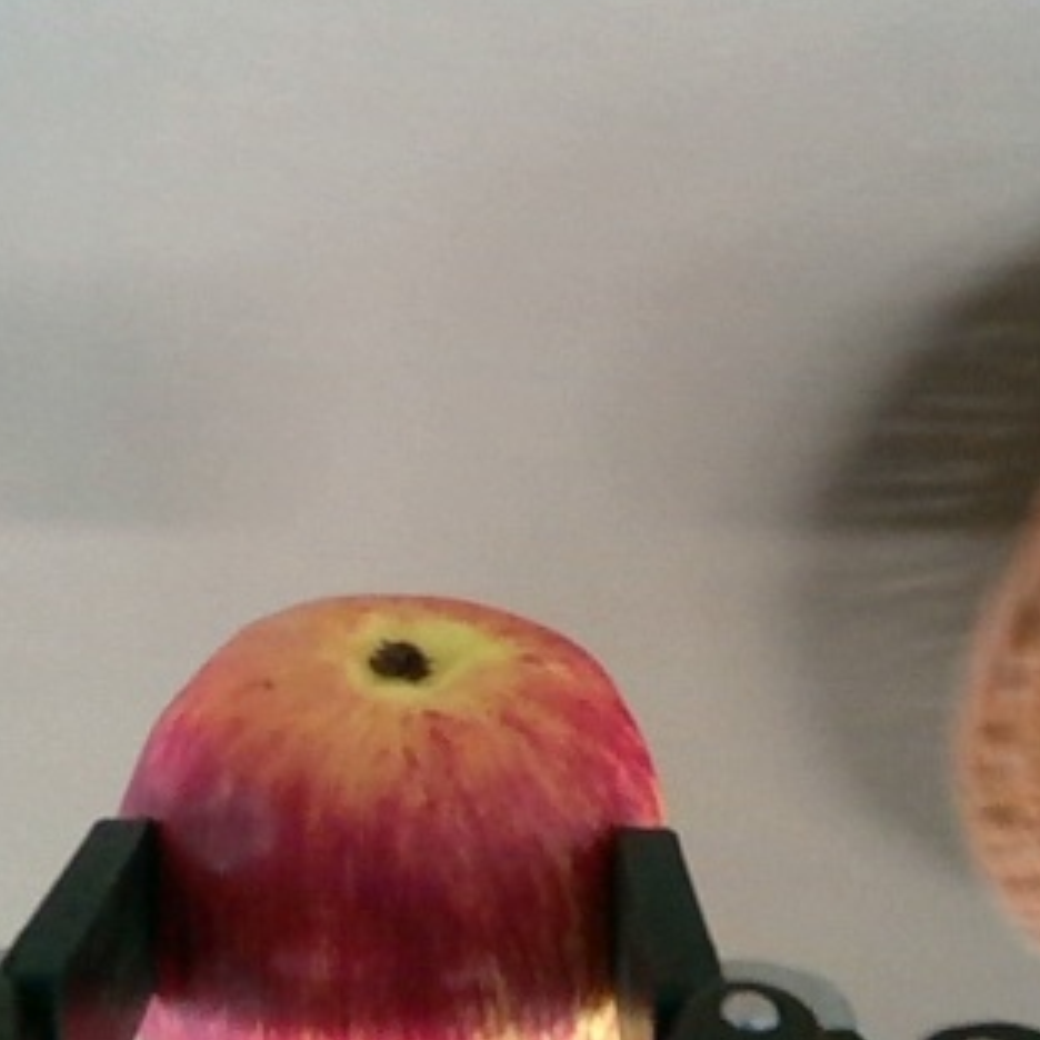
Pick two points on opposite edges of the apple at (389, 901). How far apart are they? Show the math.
Physical size ≈ 5.0 cm
Opposite edges: (165, 901), (608, 901)
Size in pixels = 608 - 165 = 443 px
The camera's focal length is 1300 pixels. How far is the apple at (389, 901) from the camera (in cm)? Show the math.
Distance from the camera = focal length * physical size / size in pixels = 1300 * 5.0 / 443 = 14.7 cm
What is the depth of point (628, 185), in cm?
31.5
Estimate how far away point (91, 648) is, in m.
0.39
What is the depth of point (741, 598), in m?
0.37
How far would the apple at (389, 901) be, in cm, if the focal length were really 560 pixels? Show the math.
Distance from the camera = focal length * physical size / size in pixels = 560 * 5.0 / 443 = 6.3 cm
